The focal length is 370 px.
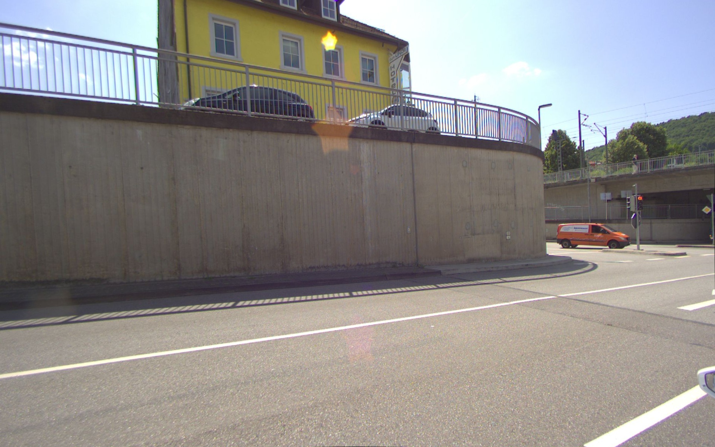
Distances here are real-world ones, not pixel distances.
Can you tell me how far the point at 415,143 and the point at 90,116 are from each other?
341 inches

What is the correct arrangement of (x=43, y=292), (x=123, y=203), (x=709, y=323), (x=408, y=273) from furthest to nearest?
(x=408, y=273), (x=123, y=203), (x=43, y=292), (x=709, y=323)

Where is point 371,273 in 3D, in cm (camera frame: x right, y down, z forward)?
(29, 123, 983)

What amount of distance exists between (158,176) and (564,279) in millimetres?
10449

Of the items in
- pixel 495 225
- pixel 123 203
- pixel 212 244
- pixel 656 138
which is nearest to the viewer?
pixel 123 203

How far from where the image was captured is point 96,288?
708 cm

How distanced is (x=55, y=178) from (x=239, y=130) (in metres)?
3.83

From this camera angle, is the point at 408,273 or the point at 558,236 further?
the point at 558,236

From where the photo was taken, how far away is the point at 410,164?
39.1 ft

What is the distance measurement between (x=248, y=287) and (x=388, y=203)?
203 inches

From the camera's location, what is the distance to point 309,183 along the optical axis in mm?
10073

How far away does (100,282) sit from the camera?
7.58m

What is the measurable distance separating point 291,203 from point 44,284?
5.35 m

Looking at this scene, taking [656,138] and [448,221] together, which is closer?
[448,221]

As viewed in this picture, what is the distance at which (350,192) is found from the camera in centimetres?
1079

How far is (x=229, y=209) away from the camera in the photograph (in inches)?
355

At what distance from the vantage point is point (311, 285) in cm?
852

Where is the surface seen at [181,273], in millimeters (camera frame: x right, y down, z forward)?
(-4117, 1044, 8459)

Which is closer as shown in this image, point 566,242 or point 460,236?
point 460,236

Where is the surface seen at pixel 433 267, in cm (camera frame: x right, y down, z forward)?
(222, 120, 1108)

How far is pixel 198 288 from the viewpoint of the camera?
7.64m

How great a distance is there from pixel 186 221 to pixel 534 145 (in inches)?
579

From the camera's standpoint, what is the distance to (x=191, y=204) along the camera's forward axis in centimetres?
857
